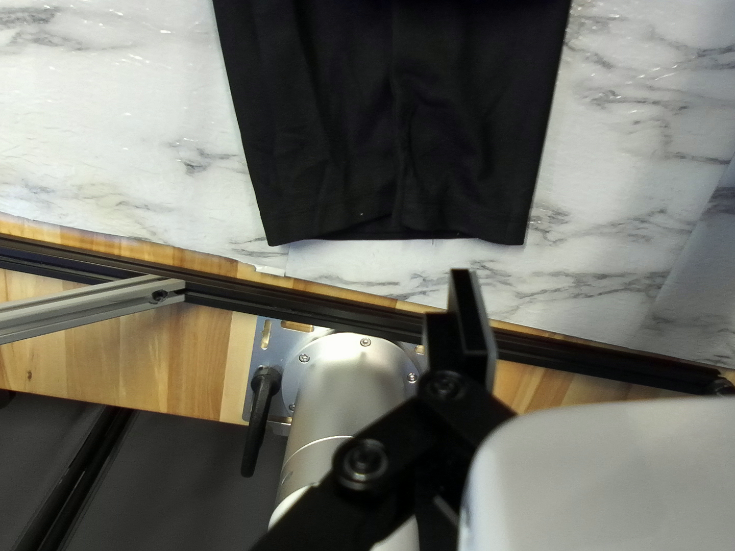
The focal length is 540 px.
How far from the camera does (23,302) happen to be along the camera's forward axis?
1.209 ft

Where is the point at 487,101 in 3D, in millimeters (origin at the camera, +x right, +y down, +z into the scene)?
(83, -120, 368)

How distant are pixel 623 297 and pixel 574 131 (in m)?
0.15

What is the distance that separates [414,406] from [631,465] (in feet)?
0.15

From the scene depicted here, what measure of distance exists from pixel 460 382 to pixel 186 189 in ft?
1.15

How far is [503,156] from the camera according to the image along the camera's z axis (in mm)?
384

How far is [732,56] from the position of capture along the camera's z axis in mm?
354

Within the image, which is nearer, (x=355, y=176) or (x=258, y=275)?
(x=355, y=176)

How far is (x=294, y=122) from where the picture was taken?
37.6cm

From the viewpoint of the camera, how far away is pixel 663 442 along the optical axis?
7.1 cm

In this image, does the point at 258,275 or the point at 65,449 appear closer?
the point at 258,275

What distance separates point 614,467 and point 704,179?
40.7 centimetres

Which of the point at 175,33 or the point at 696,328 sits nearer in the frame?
the point at 175,33

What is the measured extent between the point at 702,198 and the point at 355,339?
0.973 ft

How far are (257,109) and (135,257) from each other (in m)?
0.16

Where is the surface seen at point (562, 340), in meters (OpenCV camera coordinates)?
(0.173, 0.058, 0.466)

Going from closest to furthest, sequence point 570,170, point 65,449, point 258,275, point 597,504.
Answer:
point 597,504 < point 570,170 < point 258,275 < point 65,449

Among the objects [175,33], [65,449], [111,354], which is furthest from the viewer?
[65,449]

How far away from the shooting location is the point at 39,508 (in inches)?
30.89

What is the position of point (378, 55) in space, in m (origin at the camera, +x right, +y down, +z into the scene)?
(0.008, -0.146, 0.358)

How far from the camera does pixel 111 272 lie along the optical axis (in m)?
0.43

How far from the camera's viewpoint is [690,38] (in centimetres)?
35.0

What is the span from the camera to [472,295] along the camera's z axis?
0.13 metres
